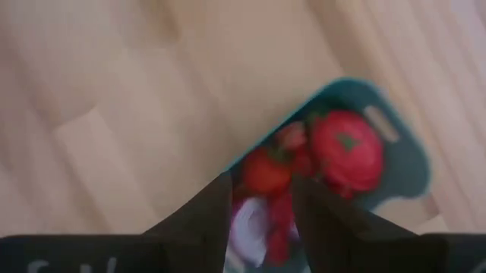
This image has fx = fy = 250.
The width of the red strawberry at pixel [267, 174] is 1.4 inches.
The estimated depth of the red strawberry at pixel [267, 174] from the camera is 6.8 inches.
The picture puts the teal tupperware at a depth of 6.8 inches.
